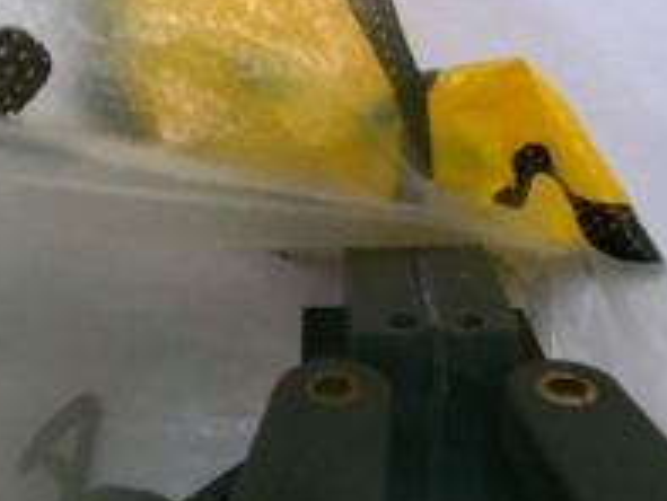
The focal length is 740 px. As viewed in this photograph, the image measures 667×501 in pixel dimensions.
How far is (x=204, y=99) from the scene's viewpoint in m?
0.108

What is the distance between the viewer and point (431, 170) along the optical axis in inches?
4.08

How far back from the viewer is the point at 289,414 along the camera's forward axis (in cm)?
6.9

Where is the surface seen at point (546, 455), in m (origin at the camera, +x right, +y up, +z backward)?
(0.018, -0.017, -0.063)

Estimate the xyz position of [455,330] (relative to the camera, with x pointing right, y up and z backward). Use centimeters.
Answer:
(1.3, -0.8, -7.9)

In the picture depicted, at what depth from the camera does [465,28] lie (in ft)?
0.382

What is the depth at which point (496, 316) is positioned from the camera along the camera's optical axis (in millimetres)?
82

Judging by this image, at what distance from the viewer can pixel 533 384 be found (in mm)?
73

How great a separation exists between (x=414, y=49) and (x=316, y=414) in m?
0.057

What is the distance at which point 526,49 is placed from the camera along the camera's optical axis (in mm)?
120

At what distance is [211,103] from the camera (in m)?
0.108

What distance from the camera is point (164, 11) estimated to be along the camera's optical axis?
0.359 ft

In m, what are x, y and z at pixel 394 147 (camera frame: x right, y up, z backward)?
(0.009, 0.015, -0.104)
